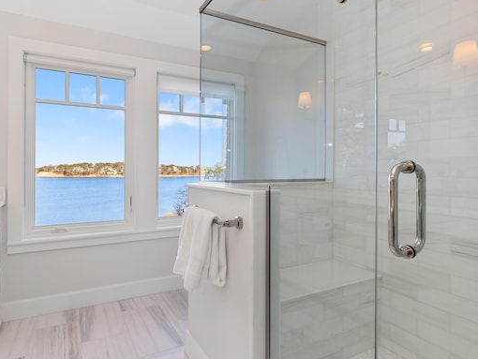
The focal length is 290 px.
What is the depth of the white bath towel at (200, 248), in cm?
135.4
